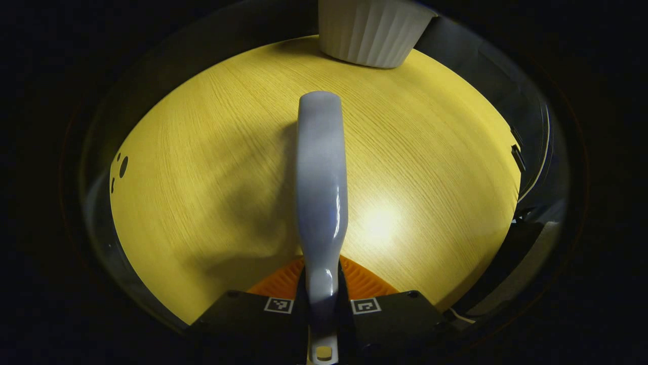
The distance from the camera to the spot at pixel 345,284 comes out to 8.4 centimetres.
The straight-line distance between the broom at pixel 321,188 and the tabletop at pixel 202,168 is 14.5 centimetres.
Measured from the camera, the tabletop at pixel 202,168 is 14.1 centimetres away.
The distance from the camera to the broom at pixel 321,188 comes out to 8.3 centimetres.
The range from the camera to the spot at pixel 398,110 is 18.1 centimetres.
Measured in 3D, the distance from the spot at pixel 231,292 to the spot at pixel 351,191 is 13.5 centimetres.
Comparing the spot at pixel 265,202 and the spot at pixel 275,290, the more distant object is the spot at pixel 265,202.
